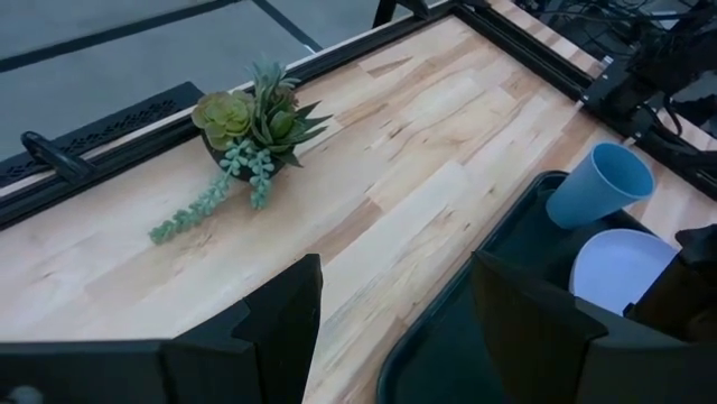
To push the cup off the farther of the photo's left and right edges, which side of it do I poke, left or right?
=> Right.
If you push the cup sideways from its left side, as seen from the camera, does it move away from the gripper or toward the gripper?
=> Away from the gripper.
